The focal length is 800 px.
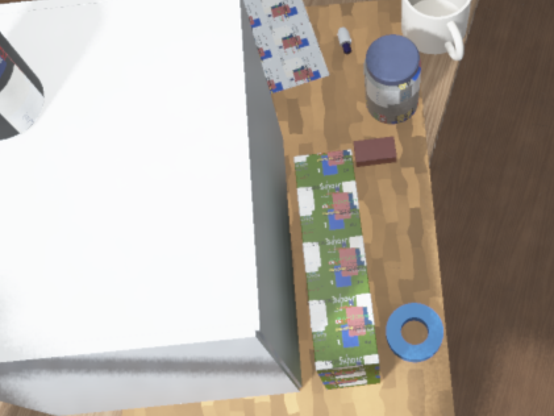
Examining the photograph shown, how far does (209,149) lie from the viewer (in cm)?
67.3

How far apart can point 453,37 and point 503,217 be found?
2.642 ft

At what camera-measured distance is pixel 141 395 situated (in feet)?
2.794

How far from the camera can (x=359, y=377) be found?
0.851 metres

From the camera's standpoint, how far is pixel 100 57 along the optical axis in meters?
0.718

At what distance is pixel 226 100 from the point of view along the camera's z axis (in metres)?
0.687

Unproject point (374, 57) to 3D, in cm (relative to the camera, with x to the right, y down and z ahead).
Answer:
(11.4, -17.5, 93.0)

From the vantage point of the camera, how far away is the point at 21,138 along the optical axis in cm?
69.9

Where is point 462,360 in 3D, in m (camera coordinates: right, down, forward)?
(0.378, 0.310, 1.611)

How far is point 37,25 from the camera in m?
0.738

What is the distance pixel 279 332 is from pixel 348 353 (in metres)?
0.078

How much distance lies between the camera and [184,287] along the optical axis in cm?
63.4
